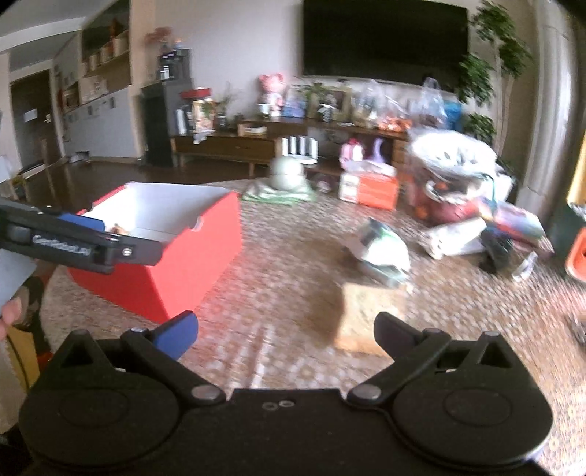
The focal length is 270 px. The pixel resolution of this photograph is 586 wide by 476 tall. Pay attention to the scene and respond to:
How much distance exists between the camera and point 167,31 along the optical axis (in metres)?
1.96

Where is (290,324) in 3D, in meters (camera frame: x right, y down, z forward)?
(0.005, 0.095, 0.343)

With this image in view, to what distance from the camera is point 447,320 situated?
33.4cm

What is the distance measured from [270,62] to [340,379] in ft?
7.76

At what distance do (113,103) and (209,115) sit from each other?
5.068 feet

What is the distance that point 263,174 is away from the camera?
221.3 centimetres

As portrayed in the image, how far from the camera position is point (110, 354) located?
0.07 meters

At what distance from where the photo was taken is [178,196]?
18.66 inches

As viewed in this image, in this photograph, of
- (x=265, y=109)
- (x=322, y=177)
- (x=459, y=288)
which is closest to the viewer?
(x=459, y=288)

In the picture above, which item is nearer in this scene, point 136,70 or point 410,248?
point 410,248

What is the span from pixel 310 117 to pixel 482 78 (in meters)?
1.31

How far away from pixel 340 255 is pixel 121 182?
271.1cm

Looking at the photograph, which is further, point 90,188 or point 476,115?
point 90,188

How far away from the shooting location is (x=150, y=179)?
2.34 m

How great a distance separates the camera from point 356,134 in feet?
5.79

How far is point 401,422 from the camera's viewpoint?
44mm

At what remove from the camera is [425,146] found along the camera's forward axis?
47.1 cm

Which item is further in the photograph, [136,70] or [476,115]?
[136,70]

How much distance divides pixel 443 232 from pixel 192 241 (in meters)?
0.47

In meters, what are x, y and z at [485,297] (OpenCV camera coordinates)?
(0.329, 0.078, 0.364)

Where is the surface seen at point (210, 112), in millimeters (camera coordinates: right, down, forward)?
(-727, -1309, 2291)

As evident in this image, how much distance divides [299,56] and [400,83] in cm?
82.3

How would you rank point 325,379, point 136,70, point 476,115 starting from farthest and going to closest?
point 136,70 > point 476,115 > point 325,379
